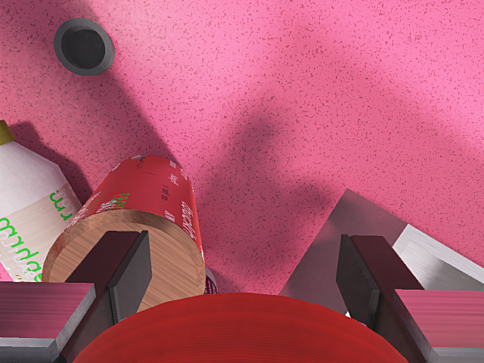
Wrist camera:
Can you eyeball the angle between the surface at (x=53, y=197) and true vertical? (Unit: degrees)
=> 31
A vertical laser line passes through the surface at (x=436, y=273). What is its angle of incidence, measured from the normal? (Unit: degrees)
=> 0
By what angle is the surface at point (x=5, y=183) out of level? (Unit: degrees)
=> 38
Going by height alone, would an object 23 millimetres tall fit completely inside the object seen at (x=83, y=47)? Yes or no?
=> no
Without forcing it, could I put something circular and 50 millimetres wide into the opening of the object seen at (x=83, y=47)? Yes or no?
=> no
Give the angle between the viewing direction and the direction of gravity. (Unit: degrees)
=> 19
